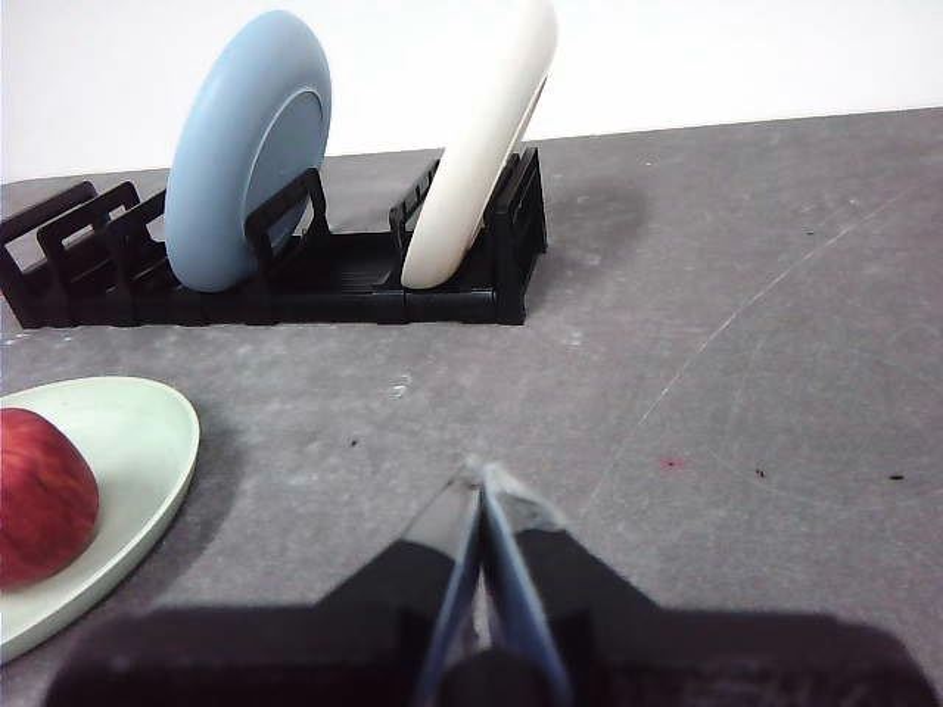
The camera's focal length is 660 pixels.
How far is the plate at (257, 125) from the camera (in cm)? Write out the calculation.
Actual size ≈ 17.9 cm
Edges: (182, 282), (308, 30)
Apparent size = √((308 - 182)² + (282 - 30)²) = 282 px
Depth = focal length · actual size / apparent size = 660 · 17.9 / 282 = 41.9 cm
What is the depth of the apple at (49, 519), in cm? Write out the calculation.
Actual size ≈ 6.4 cm
Edges: (49, 421), (49, 575)
Apparent size = 575 - 421 = 154 px
Depth = focal length · actual size / apparent size = 660 · 6.4 / 154 = 27.4 cm
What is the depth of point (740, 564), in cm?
25.2
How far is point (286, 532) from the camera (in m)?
0.299
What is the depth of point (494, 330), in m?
0.421
